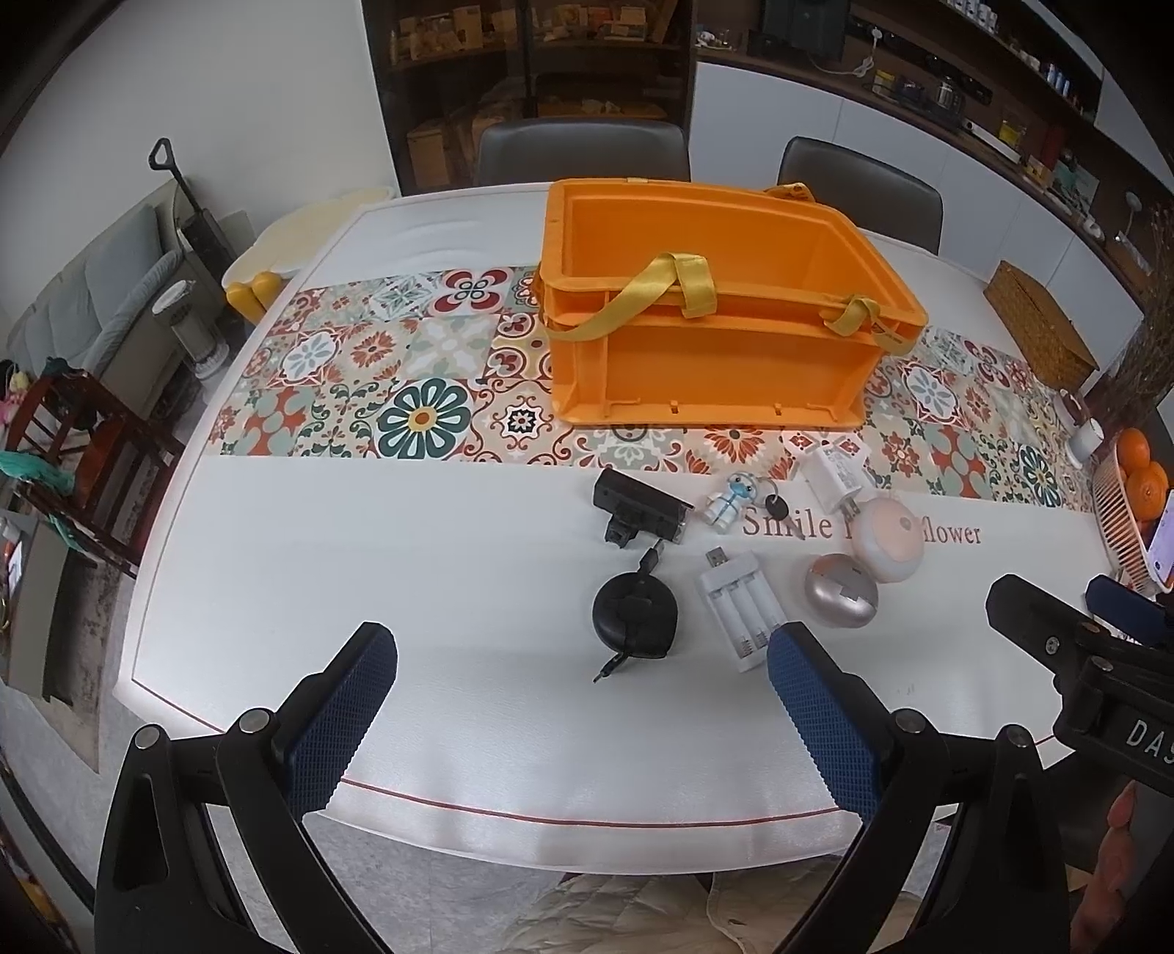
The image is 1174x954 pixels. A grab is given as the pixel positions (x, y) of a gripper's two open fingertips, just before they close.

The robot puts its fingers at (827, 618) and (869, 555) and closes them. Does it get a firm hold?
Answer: No

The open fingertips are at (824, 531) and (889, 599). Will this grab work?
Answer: No

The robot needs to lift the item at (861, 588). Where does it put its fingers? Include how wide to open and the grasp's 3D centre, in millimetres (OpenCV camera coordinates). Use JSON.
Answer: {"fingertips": [[801, 561], [869, 630]], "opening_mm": 79, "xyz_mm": [190, 72, 294]}

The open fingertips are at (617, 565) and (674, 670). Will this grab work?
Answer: Yes

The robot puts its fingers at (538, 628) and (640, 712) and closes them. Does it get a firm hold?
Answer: No

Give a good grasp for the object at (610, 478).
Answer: [[584, 534], [701, 545]]

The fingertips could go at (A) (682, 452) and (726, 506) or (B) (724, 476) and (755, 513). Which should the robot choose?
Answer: B

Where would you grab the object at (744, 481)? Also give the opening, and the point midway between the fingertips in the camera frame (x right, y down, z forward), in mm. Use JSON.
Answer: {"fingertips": [[711, 478], [754, 525]], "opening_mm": 50, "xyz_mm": [116, 2, 334]}

